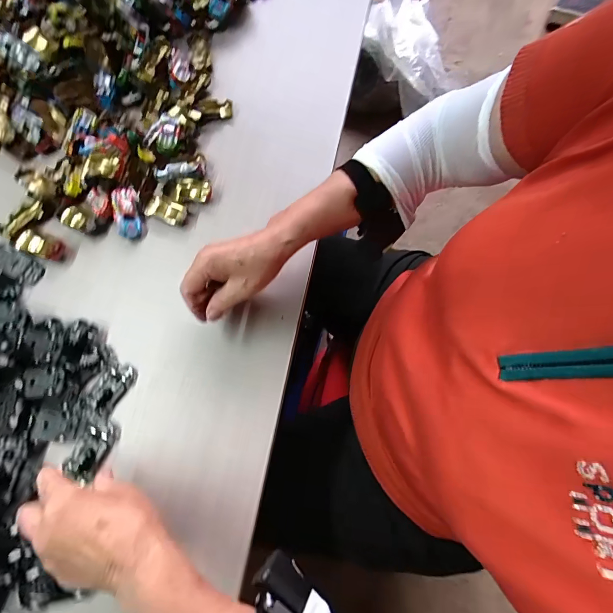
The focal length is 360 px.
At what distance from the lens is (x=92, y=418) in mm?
386

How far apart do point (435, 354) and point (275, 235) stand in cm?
18.4

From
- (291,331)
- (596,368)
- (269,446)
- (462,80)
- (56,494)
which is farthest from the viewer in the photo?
(462,80)

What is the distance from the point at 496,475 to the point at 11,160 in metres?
0.65

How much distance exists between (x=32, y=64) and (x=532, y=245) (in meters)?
0.66

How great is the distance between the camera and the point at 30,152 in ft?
1.64

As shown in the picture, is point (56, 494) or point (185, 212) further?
point (185, 212)

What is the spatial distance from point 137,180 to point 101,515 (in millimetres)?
393

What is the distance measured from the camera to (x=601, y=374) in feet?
0.61

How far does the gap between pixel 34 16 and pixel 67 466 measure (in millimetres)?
599

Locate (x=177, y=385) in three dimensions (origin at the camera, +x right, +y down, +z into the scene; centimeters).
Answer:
(-14.2, 8.7, 39.8)

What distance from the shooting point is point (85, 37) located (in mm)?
518

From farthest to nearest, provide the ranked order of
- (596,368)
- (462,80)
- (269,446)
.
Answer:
1. (462,80)
2. (269,446)
3. (596,368)

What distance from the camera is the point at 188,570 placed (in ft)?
0.87

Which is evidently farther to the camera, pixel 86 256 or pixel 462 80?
pixel 462 80

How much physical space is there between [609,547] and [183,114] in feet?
1.96

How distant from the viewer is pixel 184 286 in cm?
36.0

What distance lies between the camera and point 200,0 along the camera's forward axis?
555mm

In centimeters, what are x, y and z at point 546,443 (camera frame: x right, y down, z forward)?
(12.8, 7.3, 19.3)

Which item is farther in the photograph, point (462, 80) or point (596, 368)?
point (462, 80)

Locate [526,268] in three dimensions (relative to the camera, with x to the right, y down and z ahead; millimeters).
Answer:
(139, -24, 229)

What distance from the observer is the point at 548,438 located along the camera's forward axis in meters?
0.19

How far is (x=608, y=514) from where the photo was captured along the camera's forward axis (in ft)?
0.55
